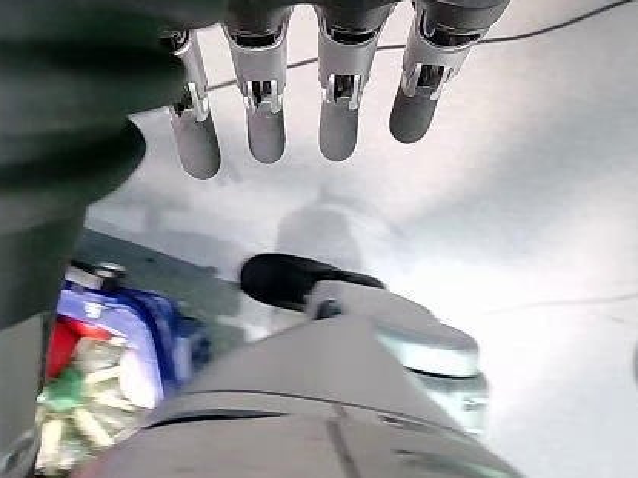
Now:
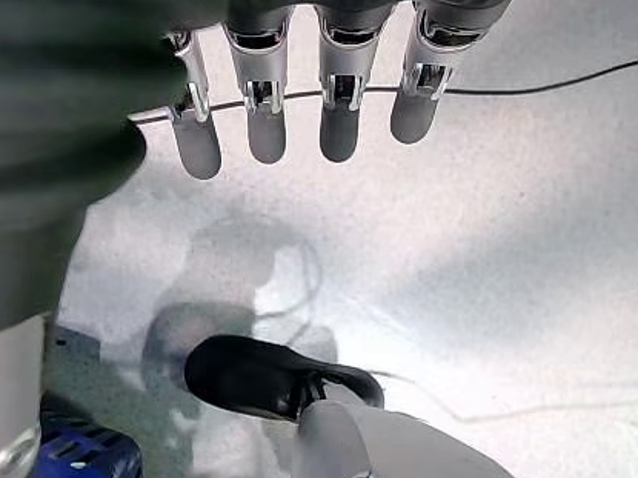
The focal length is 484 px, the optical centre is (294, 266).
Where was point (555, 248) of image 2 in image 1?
[544, 173]
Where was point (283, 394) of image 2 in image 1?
[310, 292]
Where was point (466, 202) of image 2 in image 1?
[464, 137]
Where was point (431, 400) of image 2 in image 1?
[432, 301]
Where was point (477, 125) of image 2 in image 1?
[474, 69]
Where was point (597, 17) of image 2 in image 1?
out of view
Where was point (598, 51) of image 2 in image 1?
out of view
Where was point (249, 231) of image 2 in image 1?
[284, 171]
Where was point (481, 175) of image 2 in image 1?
[478, 113]
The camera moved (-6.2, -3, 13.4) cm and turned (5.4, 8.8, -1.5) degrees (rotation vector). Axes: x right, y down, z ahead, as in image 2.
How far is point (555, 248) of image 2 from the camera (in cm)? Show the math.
Same point in image 1: (544, 173)
Lens distortion: small
Without the rotation = (544, 173) rotated by (-5.4, -8.8, 1.5) degrees = (455, 229)
Shift in x = 455 − 555 = -100 px
Pixels from centre = 455 − 294 = 161 px
Depth = (focal length × move right − pixels from centre × move ahead) / shift = (484 × (-6.2) − 161 × 13.4) / (-100) = (-3000.8 − 2157.4) / (-100) = -5158.2 / (-100) = 51.6 cm
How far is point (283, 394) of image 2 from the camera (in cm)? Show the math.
Same point in image 1: (310, 292)
Lens distortion: small
Without the rotation = (310, 292) rotated by (-5.4, -8.8, 1.5) degrees = (234, 338)
Shift in y = 338 − 394 = -56 px
Pixels from centre = 338 − 266 = 72 px
Depth = (focal length × move down − pixels from centre × move ahead) / shift = (484 × (-3) − 72 × 13.4) / (-56) = (-1452 − 964.8) / (-56) = -2416.8 / (-56) = 43.2 cm
